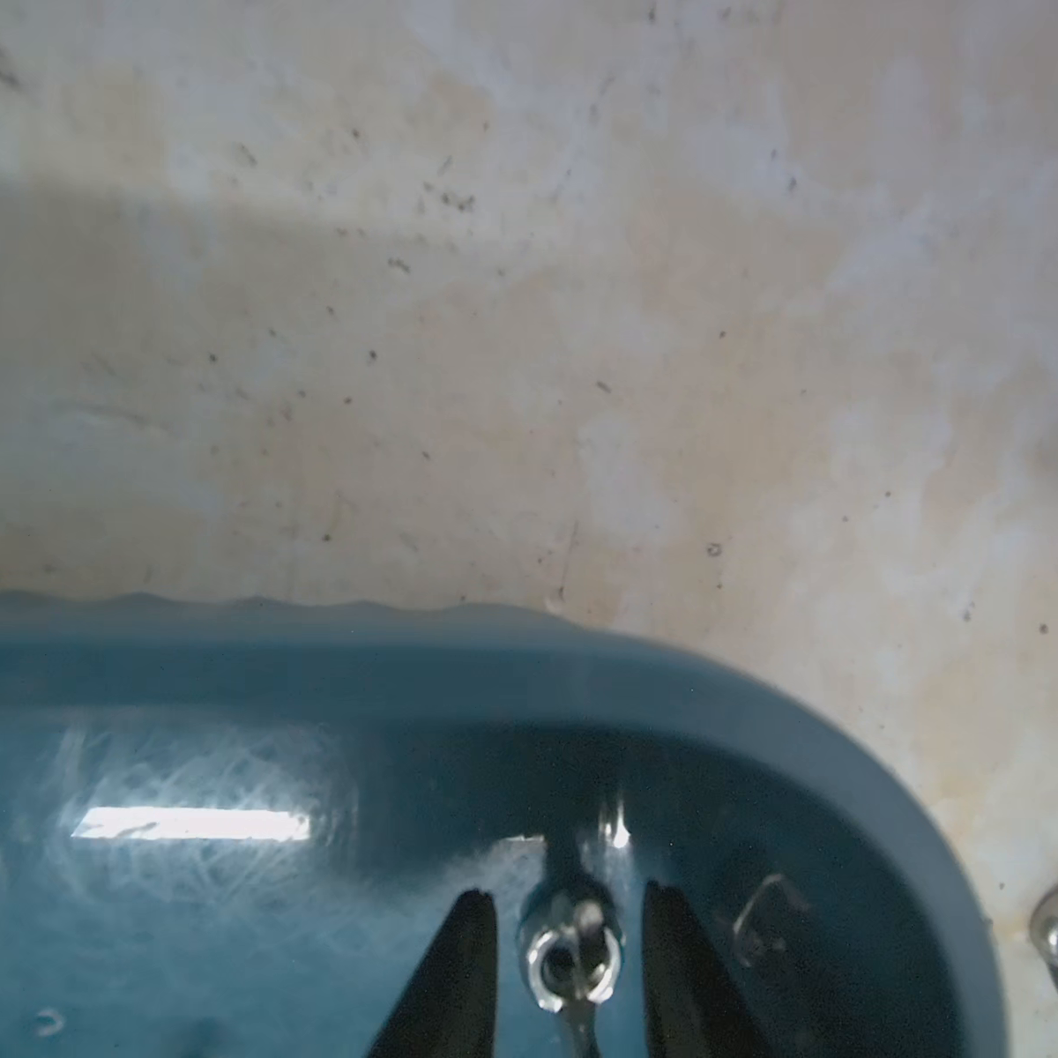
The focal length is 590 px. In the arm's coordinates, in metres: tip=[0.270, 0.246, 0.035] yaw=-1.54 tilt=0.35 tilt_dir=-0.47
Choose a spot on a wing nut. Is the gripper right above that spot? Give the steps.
Wing nut: pixel (572, 958)
Where the gripper would land: (584, 826)
Error right in the picture: about -0.004 m
Error up in the picture: about -0.020 m
Picture right, in the arm's axes = (cos(yaw), sin(yaw)) = (cos(-1.54), sin(-1.54)) = (0.031, -1.000)
Picture up, in the arm's axes = (-sin(yaw), cos(yaw)) = (1.000, 0.031)
Move = error right * picture right + error up * picture up = -0.004 * (0.031, -1.000) + (-0.020) * (1.000, 0.031) = (-0.020, 0.003) m
Target = tip + move = (0.270, 0.246) + (-0.020, 0.003) = (0.250, 0.249) m
Distance to move = sqrt((-0.020)^2 + 0.003^2) = 0.02022 m
Lined up (within 0.02 m)? 0.02022 >= 0.02, so no
